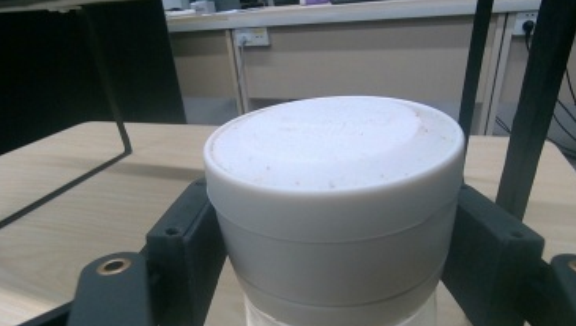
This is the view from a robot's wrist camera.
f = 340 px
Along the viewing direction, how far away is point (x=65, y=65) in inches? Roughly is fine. 54 in
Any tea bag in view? no
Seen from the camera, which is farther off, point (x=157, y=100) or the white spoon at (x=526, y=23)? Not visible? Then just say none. none
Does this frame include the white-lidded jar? yes
